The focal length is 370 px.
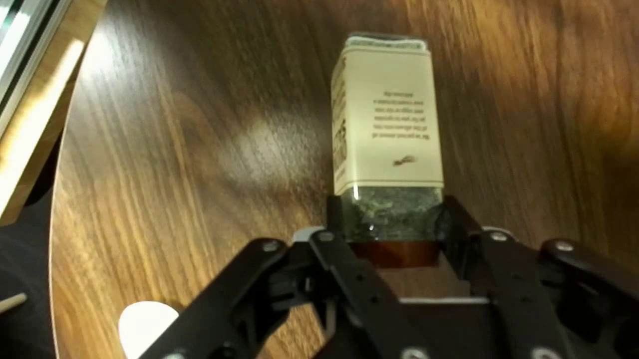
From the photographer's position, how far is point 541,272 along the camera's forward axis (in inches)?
4.51

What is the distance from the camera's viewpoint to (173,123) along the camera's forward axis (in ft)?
0.687

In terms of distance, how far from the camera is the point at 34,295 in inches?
50.90

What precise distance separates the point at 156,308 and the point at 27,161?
1.149 ft

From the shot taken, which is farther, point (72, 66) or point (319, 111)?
point (72, 66)

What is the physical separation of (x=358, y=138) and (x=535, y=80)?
129 mm

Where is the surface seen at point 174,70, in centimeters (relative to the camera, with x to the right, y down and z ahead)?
(-8.3, -6.3, 20.7)

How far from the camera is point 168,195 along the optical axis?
213 millimetres

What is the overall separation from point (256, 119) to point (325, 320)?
132mm

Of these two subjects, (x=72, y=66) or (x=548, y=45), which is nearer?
(x=548, y=45)

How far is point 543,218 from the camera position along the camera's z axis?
21.8 cm

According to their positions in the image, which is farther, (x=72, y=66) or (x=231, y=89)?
(x=72, y=66)

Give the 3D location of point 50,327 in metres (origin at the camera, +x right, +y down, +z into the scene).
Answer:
(-0.966, 0.523, 1.306)

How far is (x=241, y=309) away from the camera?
0.092 m

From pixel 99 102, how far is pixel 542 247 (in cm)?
22.7

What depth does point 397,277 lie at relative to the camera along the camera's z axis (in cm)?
22.0

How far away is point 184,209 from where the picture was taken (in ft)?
0.701

